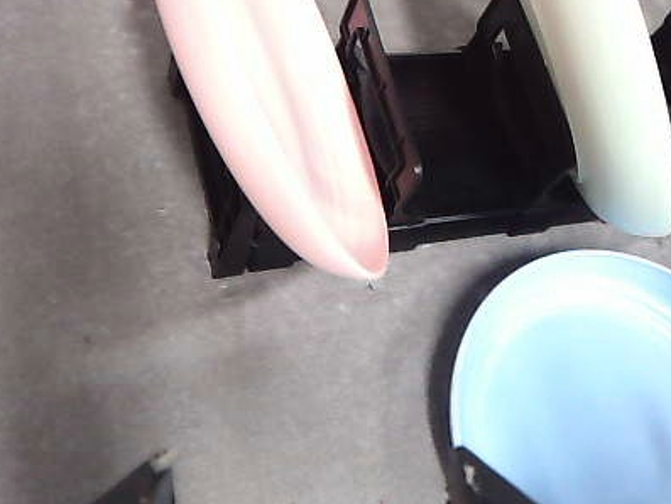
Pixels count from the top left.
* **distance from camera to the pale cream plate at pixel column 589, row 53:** 31 cm
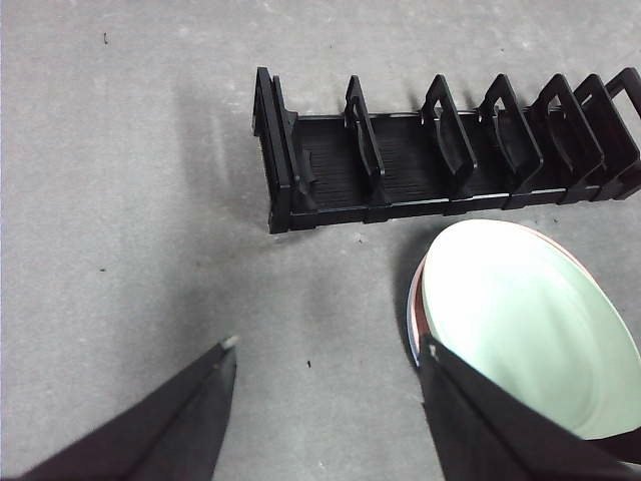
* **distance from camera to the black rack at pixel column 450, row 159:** 43 cm
